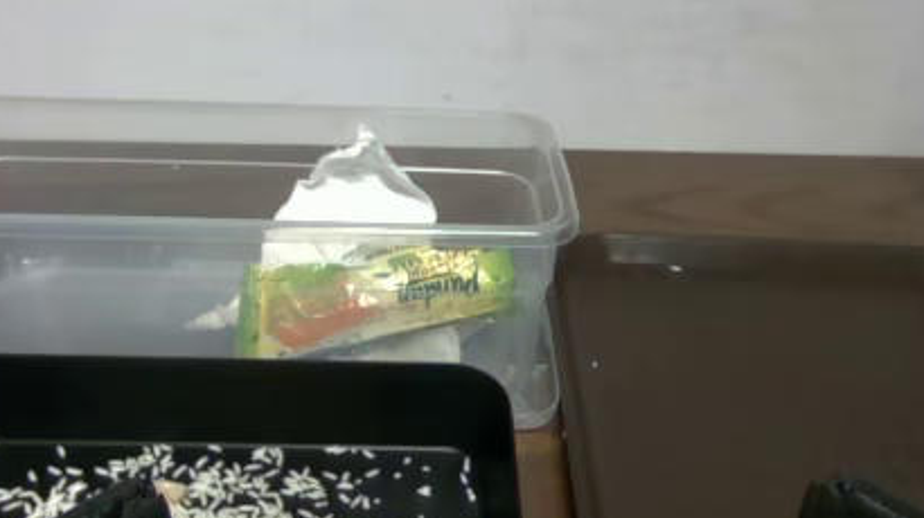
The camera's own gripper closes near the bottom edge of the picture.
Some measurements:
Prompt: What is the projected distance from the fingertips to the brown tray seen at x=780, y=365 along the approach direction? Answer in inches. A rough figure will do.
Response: 10 in.

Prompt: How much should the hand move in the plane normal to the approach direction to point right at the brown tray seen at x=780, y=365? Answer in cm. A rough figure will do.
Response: Go 16 cm right and 15 cm down.

